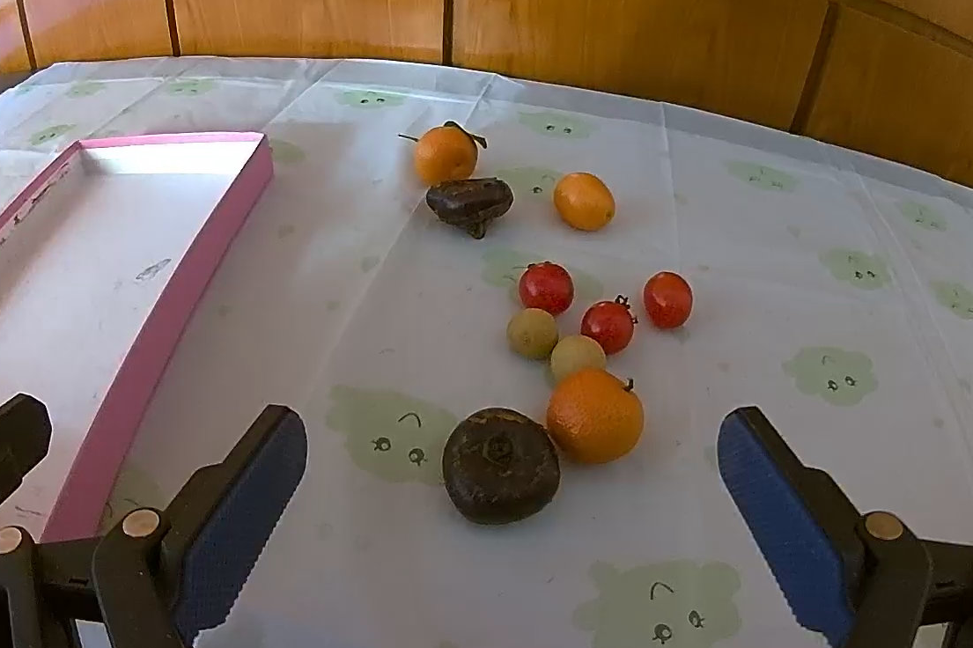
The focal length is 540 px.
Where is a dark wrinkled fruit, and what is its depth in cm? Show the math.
Position in the image: (469, 198)
Endpoints: (445, 223), (491, 177)
Apparent size = sqrt((491 - 445)^2 + (223 - 177)^2) = 65 px
Actual size ≈ 3.8 cm
Distance = focal length * actual size / apparent size = 540 * 3.8 / 65 = 31.6 cm
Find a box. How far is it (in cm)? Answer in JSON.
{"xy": [64, 290], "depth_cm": 24.1}
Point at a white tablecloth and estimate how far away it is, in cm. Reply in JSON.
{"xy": [829, 255], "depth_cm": 34.5}
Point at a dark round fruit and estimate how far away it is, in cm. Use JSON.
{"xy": [500, 462], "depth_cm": 18.5}
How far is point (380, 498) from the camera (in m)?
0.189
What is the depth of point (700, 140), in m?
0.455
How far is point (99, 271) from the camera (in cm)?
25.7
